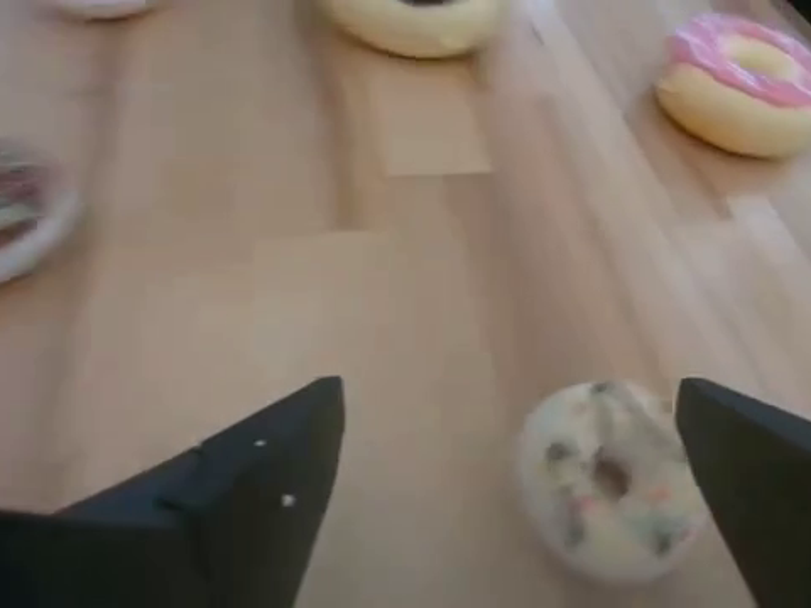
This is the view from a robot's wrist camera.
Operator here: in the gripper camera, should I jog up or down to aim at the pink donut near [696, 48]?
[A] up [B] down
[A]

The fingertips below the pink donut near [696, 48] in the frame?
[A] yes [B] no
[A]

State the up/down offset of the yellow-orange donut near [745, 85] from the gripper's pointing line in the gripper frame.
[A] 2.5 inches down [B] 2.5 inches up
[B]

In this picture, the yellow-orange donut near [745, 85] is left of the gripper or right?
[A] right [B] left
[A]

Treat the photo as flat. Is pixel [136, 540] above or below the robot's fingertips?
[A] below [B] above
[A]

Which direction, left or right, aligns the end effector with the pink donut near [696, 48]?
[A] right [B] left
[A]

